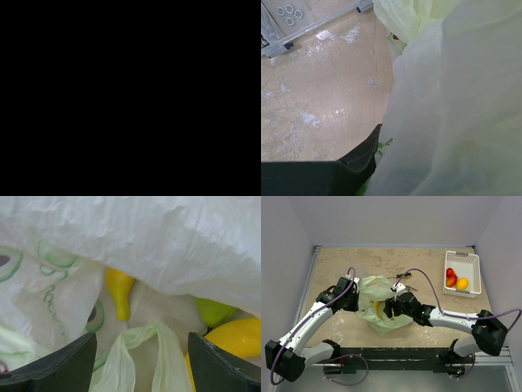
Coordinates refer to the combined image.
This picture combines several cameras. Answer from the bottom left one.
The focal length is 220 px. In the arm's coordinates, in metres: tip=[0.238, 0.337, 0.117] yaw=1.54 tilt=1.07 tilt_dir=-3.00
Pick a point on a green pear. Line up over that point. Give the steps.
Green pear: pixel (214, 312)
Going straight down, the gripper lands at: (163, 343)
Error right in the image ≈ 0.049 m
Error up in the image ≈ 0.030 m
Image right, in the arm's axes = (cos(yaw), sin(yaw)) = (cos(1.54), sin(1.54)) = (0.031, 1.000)
Image up, in the arm's axes = (-sin(yaw), cos(yaw)) = (-1.000, 0.031)
Move = error right × image right + error up × image up = 0.049 × (0.031, 1.000) + 0.030 × (-1.000, 0.031) = (-0.028, 0.050) m
Goal = tip + move = (0.238, 0.337) + (-0.028, 0.050) = (0.210, 0.387) m
Distance to move = √((-0.028)² + 0.050²) = 0.057 m
Lined up already (within 0.02 m)? 0.057 ≥ 0.02, so no
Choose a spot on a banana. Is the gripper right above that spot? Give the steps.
Banana: pixel (249, 338)
Going straight down, the gripper lands at: (163, 343)
Error right in the image ≈ 0.077 m
Error up in the image ≈ 0.003 m
Image right, in the arm's axes = (cos(yaw), sin(yaw)) = (cos(1.54), sin(1.54)) = (0.031, 1.000)
Image up, in the arm's axes = (-sin(yaw), cos(yaw)) = (-1.000, 0.031)
Move = error right × image right + error up × image up = 0.077 × (0.031, 1.000) + 0.003 × (-1.000, 0.031) = (-0.001, 0.077) m
Goal = tip + move = (0.238, 0.337) + (-0.001, 0.077) = (0.237, 0.414) m
Distance to move = √((-0.001)² + 0.077²) = 0.077 m
Lined up (within 0.02 m)? 0.077 ≥ 0.02, so no
